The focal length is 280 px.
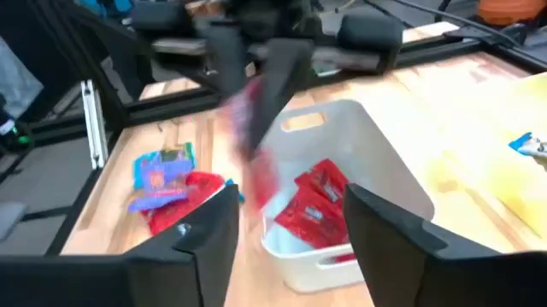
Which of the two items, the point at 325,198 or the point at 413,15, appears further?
the point at 413,15

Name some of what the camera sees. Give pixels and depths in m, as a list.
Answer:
- white bin [359,170]: 0.351 m

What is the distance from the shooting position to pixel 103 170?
45.2 centimetres

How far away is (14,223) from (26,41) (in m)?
2.680

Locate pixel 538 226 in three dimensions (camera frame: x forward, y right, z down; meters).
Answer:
(0.255, 0.247, 0.070)

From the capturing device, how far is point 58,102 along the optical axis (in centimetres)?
272.1

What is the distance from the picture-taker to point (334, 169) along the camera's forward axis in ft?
1.134

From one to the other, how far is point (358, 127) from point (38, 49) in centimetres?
326.6

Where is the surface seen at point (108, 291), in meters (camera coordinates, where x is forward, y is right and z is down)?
(0.035, -0.021, 0.018)

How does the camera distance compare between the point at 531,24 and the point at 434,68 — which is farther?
the point at 531,24

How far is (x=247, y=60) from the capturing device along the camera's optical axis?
0.643 ft

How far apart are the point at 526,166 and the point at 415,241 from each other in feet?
0.872

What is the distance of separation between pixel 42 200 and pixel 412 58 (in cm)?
209.1

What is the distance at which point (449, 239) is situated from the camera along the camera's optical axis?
66 millimetres

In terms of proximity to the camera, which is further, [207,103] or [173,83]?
[173,83]

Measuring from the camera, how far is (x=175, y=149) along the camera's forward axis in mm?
459

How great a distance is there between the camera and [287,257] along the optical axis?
0.646ft

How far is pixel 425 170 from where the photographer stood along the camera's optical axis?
33.7 centimetres
